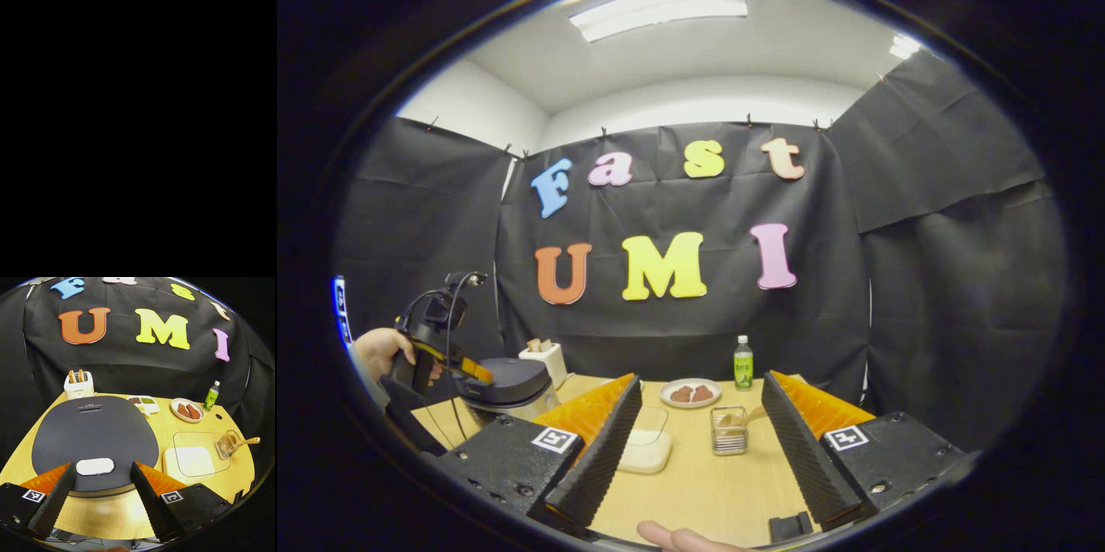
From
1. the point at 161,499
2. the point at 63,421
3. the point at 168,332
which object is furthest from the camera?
the point at 168,332

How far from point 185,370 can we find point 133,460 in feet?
2.430

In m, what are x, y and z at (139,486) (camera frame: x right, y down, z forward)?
(0.007, 0.086, 0.107)

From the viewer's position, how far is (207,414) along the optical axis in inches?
24.62

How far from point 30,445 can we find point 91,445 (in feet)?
1.076

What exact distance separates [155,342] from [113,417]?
24.65 inches

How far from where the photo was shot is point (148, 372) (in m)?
0.693

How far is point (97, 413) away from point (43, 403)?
71.8 cm

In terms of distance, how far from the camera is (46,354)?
479mm

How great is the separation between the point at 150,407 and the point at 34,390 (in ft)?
2.369

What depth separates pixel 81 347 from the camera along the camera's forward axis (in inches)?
20.89

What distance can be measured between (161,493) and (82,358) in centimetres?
73.9

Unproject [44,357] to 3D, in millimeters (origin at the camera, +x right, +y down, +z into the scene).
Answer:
(-526, -405, 492)

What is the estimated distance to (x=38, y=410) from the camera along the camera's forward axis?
62.8cm

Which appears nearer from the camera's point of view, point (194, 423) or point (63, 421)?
point (63, 421)

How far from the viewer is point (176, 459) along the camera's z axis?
1.036 feet

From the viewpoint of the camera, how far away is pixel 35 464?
0.364ft

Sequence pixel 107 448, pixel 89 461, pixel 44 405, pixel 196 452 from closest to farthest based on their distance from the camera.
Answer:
pixel 89 461 < pixel 107 448 < pixel 196 452 < pixel 44 405

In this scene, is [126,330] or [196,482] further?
[126,330]

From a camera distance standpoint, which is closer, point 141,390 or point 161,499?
point 161,499

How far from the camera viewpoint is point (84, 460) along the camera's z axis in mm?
140

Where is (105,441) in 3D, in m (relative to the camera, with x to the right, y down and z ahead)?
(-0.047, 0.046, 0.171)

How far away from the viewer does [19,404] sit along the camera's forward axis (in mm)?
476
